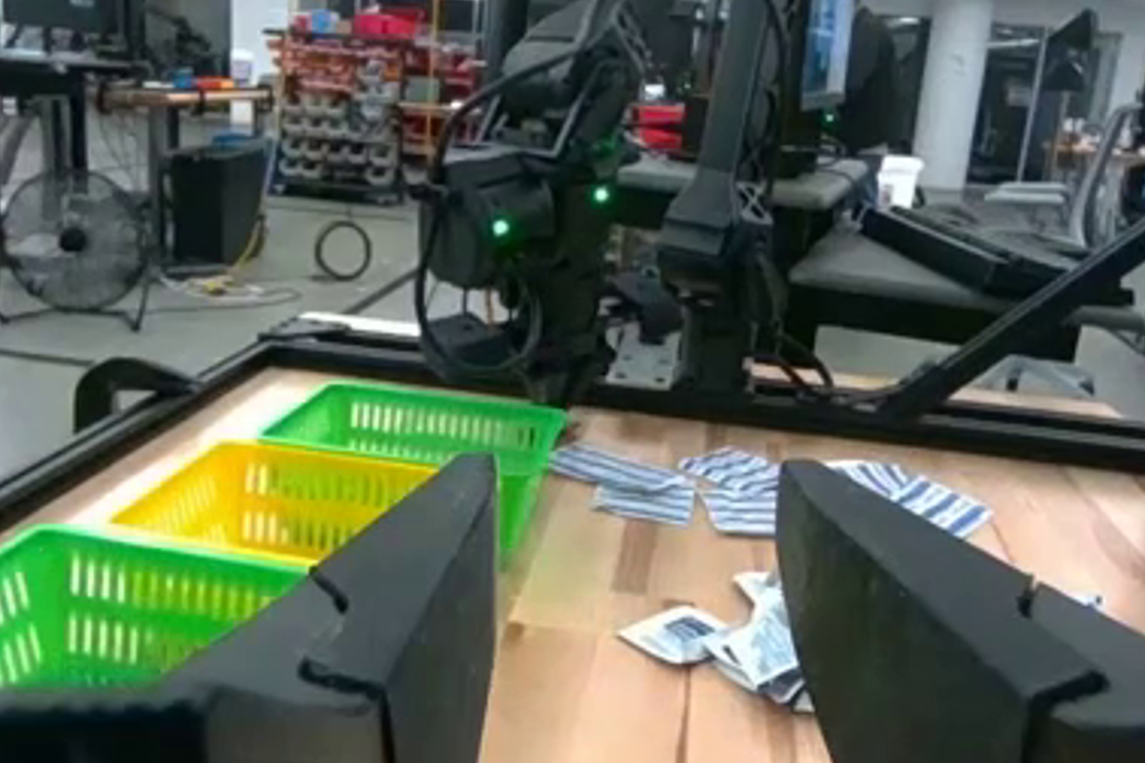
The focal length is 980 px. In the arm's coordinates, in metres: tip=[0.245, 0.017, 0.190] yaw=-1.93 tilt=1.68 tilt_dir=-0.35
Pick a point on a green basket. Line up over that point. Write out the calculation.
Green basket: at (80, 610)
Where the gripper would land: below the image
Offset right in the image ≈ -0.187 m
Offset up in the image ≈ 0.248 m
Image right, in the arm's axes = (cos(yaw), sin(yaw)) = (cos(-1.93), sin(-1.93)) = (-0.352, -0.936)
Image up, in the arm's axes = (-sin(yaw), cos(yaw)) = (0.936, -0.352)
Move = offset right * image right + offset up * image up = -0.187 * (-0.352, -0.936) + 0.248 * (0.936, -0.352) = (0.298, 0.088) m
New position = tip + move = (0.245, 0.017) + (0.298, 0.088) = (0.543, 0.105) m
Distance to move = sqrt(0.298^2 + 0.088^2) = 0.311 m
Lined up before the move (within 0.02 m)? 0.311 >= 0.02, so no
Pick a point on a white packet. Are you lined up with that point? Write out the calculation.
White packet: at (673, 634)
Where the gripper would land: below the image
Offset right in the image ≈ 0.058 m
Offset up in the image ≈ 0.294 m
Image right, in the arm's axes = (cos(yaw), sin(yaw)) = (cos(-1.93), sin(-1.93)) = (-0.352, -0.936)
Image up, in the arm's axes = (-sin(yaw), cos(yaw)) = (0.936, -0.352)
Move = offset right * image right + offset up * image up = 0.058 * (-0.352, -0.936) + 0.294 * (0.936, -0.352) = (0.255, -0.158) m
New position = tip + move = (0.245, 0.017) + (0.255, -0.158) = (0.500, -0.141) m
Distance to move = sqrt(0.255^2 + (-0.158)^2) = 0.300 m
Lined up (within 0.02 m)? 0.300 >= 0.02, so no
